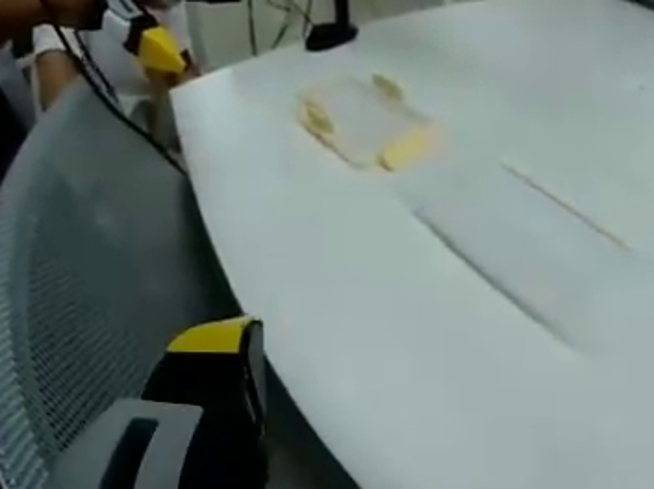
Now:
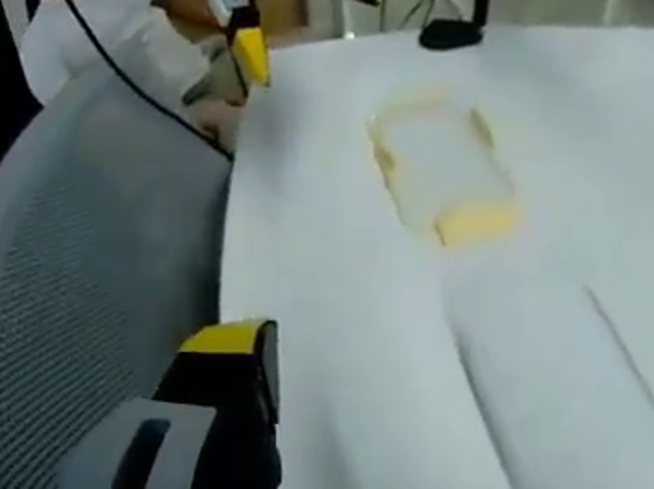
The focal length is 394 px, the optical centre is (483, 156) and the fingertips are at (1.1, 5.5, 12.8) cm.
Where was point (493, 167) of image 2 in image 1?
[409, 112]
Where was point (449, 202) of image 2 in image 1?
[385, 140]
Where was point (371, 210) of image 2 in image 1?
[316, 166]
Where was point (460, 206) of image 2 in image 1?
[394, 140]
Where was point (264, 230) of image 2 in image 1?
[236, 205]
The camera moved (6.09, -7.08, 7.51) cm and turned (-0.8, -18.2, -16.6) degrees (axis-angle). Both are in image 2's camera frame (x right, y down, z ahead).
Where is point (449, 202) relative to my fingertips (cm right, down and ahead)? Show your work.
Match in image 1: (385, 140)
Lens distortion: small
Without the rotation = (385, 140) rotated by (0.8, 18.2, 16.6) degrees = (520, 126)
Parallax in y = 126 - 202 = -76 px
Pixels from centre = 126 - 156 = -30 px
Depth = (focal length × move down - pixels from centre × move ahead) / parallax = (394 × (-7.08) - (-30) × 7.51) / (-76) = (-2789.52 - (-225.3)) / (-76) = -2564.22 / (-76) = 33.7 cm
Right of the camera = (x - centre x) × depth / focal length = (449 - 483) × 33.7 / 394 = -2.9 cm
Down from the camera = (y - centre y) × depth / focal length = (202 - 156) × 33.7 / 394 = 3.9 cm
From the fingertips = (right, down, depth) - fingertips = (-2.9, 3.9, 33.7) - (1.1, 5.5, 12.8) = (-4.0, -1.6, 20.9) cm
If I closed now, would that point be between the fingertips? no
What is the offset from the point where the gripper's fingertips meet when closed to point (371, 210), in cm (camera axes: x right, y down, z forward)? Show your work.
Match in image 1: (316, 166)
Lens distortion: small
Without the rotation = (316, 166) rotated by (0.8, 18.2, 16.6) degrees = (453, 133)
Parallax in x = 453 - 371 = 82 px
Pixels from centre = 453 - 483 = -30 px
Depth = (focal length × move right - pixels from centre × move ahead) / parallax = (394 × 6.09 - (-30) × 7.51) / 82 = (2399.46 - (-225.3)) / 82 = 2624.76 / 82 = 32.0 cm
Right of the camera ≈ -9.4 cm
Down from the camera ≈ 4.5 cm
From the fingertips = (right, down, depth) - fingertips = (-9.4, 4.5, 32.0) - (1.1, 5.5, 12.8) = (-10.5, -1.0, 19.2) cm
If I closed now, would that point be between the fingertips? no
